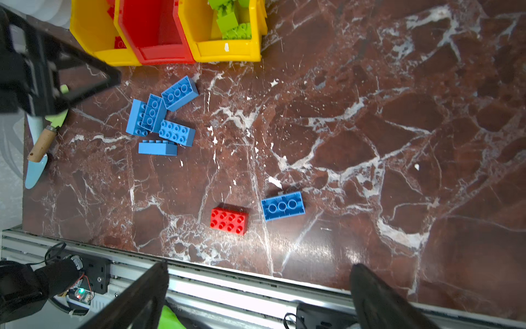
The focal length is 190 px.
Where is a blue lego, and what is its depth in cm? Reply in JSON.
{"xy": [179, 134], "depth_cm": 34.7}
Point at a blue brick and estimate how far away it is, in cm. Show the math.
Location: (283, 206)
Opposite edges: (263, 211), (303, 202)
Size in the image = sqrt((303 - 263)^2 + (211 - 202)^2) = 41 px
Physical size ≈ 6.4 cm
Depth = focal length * physical size / size in the image = 190 * 6.4 / 41 = 29.7 cm
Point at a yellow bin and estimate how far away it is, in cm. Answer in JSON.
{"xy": [211, 49], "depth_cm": 30.6}
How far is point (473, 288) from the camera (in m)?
0.241
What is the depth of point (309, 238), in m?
0.299
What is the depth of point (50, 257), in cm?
45.6
